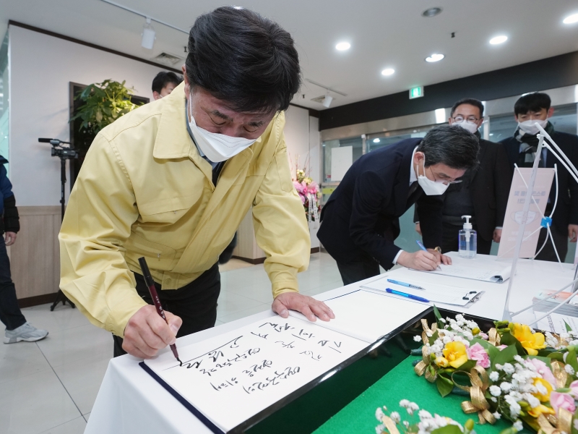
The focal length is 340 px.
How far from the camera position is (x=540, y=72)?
13.4ft

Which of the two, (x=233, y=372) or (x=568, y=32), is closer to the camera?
(x=233, y=372)

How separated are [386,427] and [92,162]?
0.72 metres

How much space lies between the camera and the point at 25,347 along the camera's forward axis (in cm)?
225

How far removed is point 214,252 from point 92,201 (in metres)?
0.40

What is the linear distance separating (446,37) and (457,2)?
66cm

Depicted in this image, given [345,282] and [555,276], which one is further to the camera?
[345,282]

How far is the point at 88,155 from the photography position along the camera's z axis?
748 mm

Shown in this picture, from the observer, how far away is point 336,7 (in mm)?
2955

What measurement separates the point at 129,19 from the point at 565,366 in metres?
3.82

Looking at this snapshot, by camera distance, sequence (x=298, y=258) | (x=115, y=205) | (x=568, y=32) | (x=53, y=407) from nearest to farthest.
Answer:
(x=115, y=205) < (x=298, y=258) < (x=53, y=407) < (x=568, y=32)

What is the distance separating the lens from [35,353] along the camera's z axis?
2.17m

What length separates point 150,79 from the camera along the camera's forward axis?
412 cm

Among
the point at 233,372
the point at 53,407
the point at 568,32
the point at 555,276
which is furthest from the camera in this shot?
the point at 568,32

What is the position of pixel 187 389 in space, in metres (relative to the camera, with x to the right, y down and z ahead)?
(-0.15, 0.25, 0.50)

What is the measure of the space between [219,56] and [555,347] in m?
0.82

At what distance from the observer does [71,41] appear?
11.3ft

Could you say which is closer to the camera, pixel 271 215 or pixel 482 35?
pixel 271 215

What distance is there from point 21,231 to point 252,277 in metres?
2.34

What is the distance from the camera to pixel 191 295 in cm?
113

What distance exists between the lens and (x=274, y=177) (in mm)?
1025

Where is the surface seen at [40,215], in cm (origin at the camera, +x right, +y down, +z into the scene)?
(-235, -1, 322)

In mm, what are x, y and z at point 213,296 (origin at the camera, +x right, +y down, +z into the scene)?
(-274, 289, 1229)
